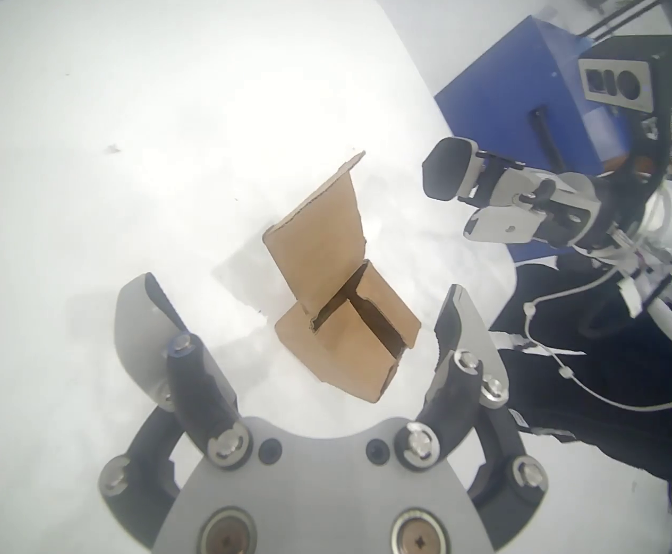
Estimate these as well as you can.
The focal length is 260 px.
Q: Which is nearest the camera out of the carton at (348, 325) and the spot at pixel (479, 227)?
A: The spot at pixel (479, 227), by the look of it.
Q: Determine the additional camera distance of the spot at pixel (535, 70) over the spot at pixel (283, 351).
A: 13.9 centimeters.
Q: what is the distance from camera to the spot at pixel (498, 82) minus the distance to the spot at pixel (209, 91)
A: Something like 17.6 centimeters.
Q: How far away does the spot at pixel (346, 86) sit from the point where this was shot?
A: The depth is 33.9 centimeters.
Q: camera to the spot at pixel (243, 7) distance pls
A: I'd say 27.8 centimeters.
Q: Based on this photo, what's the distance between the carton at (348, 325) and the spot at pixel (209, 91)?
A: Best guess: 27.3 centimeters.
